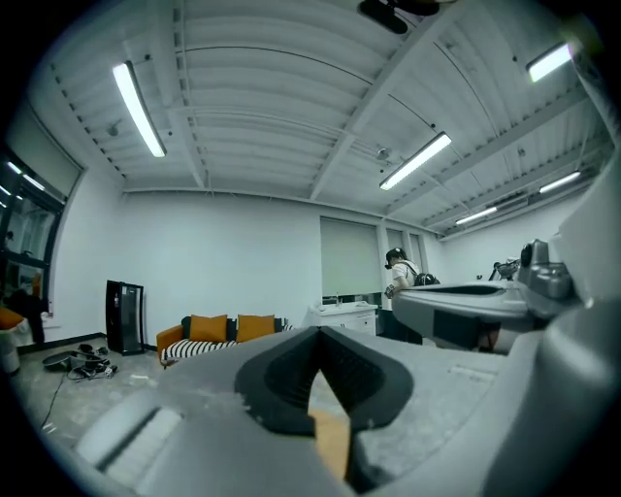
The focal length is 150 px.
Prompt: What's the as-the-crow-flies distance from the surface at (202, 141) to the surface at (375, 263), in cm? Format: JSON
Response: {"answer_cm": 378.9}

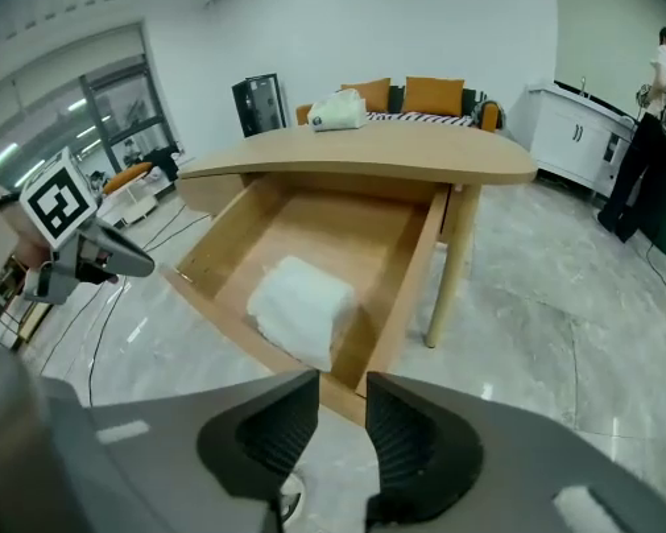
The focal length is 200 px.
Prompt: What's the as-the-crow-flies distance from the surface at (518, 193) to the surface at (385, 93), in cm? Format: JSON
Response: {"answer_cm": 150.0}

